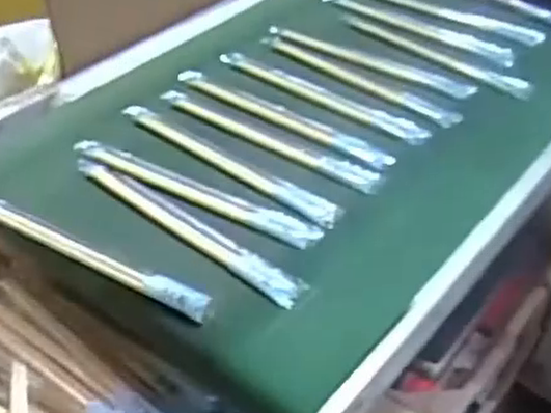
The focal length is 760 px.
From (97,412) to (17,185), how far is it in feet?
0.653

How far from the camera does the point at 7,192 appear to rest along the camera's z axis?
2.061ft

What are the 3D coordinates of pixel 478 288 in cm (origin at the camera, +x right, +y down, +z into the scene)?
(18.2, 7.4, 68.0)

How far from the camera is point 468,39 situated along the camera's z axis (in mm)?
838

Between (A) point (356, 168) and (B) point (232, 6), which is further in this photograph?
(B) point (232, 6)

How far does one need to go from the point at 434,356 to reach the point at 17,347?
1.119 ft

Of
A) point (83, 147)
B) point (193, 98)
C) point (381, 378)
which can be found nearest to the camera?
point (381, 378)

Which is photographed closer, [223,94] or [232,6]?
[223,94]

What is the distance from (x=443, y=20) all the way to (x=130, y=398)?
1.812ft

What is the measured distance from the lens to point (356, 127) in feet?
2.357

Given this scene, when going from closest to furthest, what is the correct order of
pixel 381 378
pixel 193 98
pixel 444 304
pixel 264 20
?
pixel 381 378, pixel 444 304, pixel 193 98, pixel 264 20

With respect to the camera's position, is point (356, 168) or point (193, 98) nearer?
point (356, 168)

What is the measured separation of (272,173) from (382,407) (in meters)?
0.215

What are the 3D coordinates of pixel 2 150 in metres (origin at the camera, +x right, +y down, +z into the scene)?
(-0.234, -0.048, 0.661)

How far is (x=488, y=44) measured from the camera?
829 millimetres

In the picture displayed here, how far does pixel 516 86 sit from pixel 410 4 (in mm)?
187

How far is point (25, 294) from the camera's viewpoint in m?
0.649

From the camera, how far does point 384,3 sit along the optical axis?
88.9 cm

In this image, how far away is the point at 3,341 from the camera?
619mm

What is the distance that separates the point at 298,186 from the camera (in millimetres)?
646

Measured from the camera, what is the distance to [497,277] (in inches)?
28.02

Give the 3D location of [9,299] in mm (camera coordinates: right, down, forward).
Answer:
(-221, 77, 643)

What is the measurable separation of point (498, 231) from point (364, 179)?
4.76 inches
